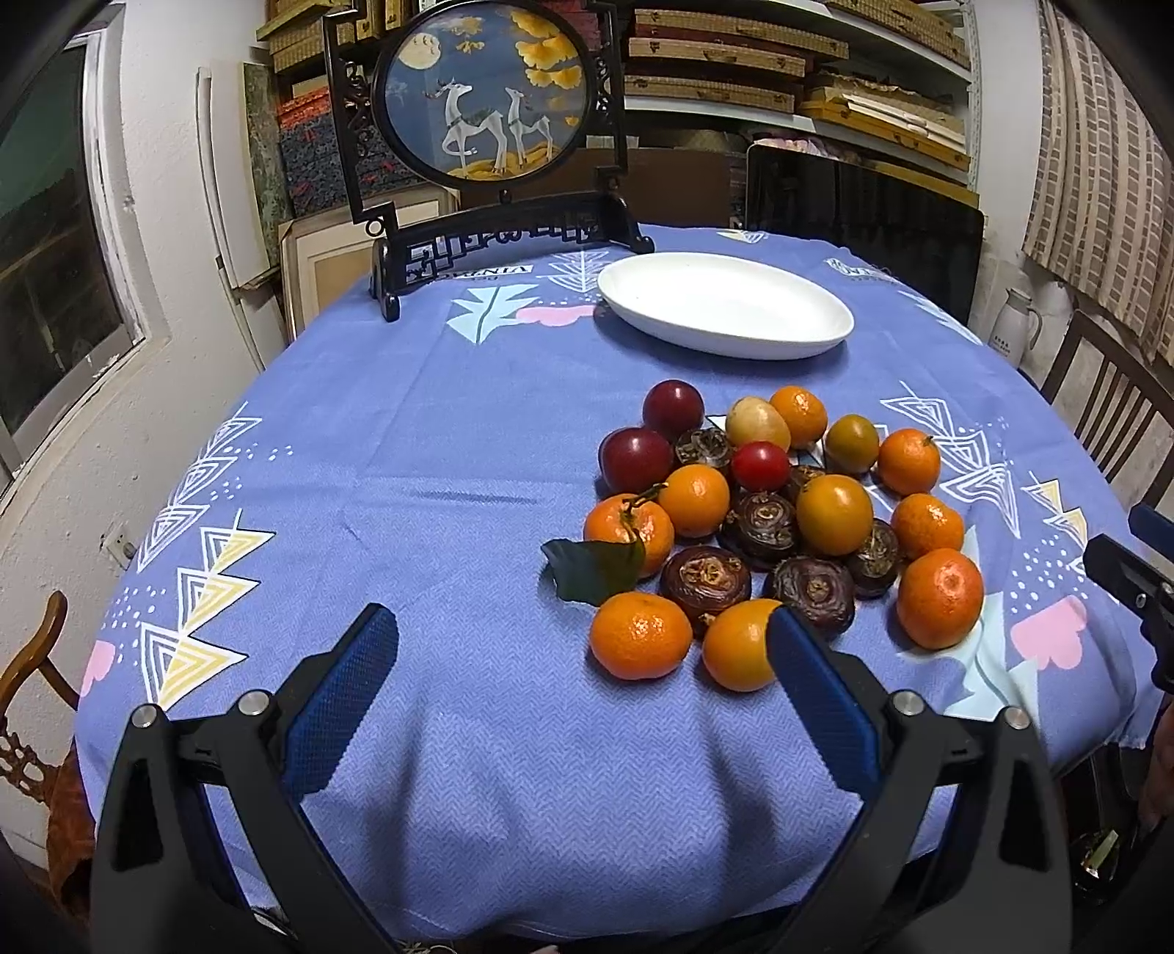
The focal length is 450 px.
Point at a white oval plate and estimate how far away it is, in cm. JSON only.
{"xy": [727, 306], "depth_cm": 43.4}
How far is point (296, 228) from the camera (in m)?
1.10
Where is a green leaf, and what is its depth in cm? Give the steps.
Location: (593, 571)
Edges: (552, 573), (639, 572)
Apparent size = √((639 − 552)² + (573 − 572)²) = 87 px
Real size ≈ 3.7 cm
Depth = focal length × real size / apparent size = 450 × 3.7 / 87 = 19.1 cm
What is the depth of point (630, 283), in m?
0.45
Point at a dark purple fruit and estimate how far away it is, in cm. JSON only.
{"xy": [817, 588], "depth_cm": 17.3}
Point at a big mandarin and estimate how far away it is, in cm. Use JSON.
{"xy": [642, 634], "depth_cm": 15.4}
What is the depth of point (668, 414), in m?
0.26
